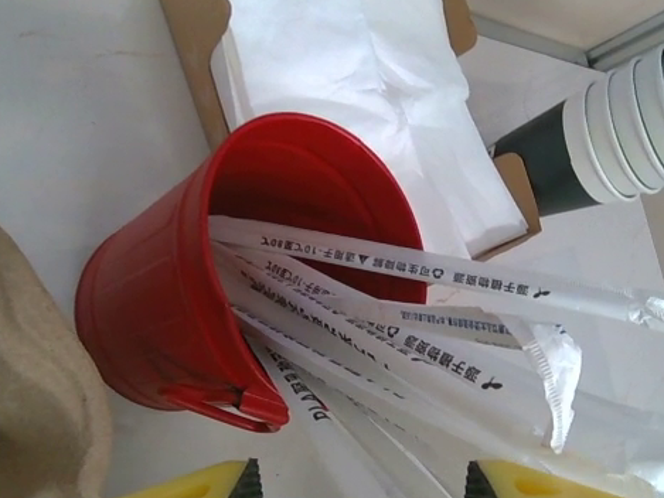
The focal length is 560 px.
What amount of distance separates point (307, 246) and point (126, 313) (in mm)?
70

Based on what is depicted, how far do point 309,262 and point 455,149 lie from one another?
0.626 ft

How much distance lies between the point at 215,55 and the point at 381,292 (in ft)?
0.48

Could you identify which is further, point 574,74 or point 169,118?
point 574,74

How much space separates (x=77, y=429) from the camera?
5.60 inches

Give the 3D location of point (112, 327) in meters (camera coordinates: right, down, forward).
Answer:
(-0.082, 0.030, 0.210)

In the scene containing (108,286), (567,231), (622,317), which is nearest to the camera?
(622,317)

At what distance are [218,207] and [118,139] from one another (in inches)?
2.81

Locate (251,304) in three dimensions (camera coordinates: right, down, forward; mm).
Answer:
(-30, 21, 206)

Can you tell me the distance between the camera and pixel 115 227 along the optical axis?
10.17 inches

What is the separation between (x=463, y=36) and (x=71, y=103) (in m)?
0.27

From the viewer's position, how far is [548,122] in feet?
1.27

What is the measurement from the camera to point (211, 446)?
25.8cm

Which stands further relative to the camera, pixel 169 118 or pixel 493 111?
pixel 493 111

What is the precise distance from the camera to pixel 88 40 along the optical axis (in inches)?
10.76

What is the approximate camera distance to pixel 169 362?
0.18 meters

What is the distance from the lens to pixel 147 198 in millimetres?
272

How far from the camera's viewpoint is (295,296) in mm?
189

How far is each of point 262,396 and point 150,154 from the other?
0.521 feet

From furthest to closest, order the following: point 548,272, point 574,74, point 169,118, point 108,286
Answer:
point 574,74 → point 548,272 → point 169,118 → point 108,286

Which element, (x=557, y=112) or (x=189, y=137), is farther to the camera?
(x=557, y=112)

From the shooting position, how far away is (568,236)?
1.777ft

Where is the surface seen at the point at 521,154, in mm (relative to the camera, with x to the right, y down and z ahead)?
(137, -68, 400)
